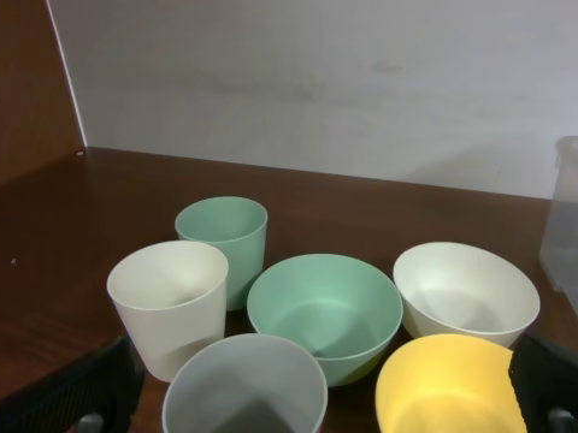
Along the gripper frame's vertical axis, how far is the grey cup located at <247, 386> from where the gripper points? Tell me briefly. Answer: The gripper should go 11.6 cm down.
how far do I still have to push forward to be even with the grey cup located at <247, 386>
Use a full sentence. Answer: For the fingertips to be even with the grey cup located at <247, 386>, the arm must advance 9.0 cm.
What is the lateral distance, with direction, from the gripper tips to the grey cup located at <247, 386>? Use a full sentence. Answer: Seen from the wrist camera, the grey cup located at <247, 386> is offset from the fingertips by 4.8 cm to the left.
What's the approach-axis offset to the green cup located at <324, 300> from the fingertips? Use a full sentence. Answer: In the gripper's forward direction, the gap from the tips to the green cup located at <324, 300> measures 22.4 cm.
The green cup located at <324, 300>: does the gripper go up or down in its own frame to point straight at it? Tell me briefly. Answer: Shift down.
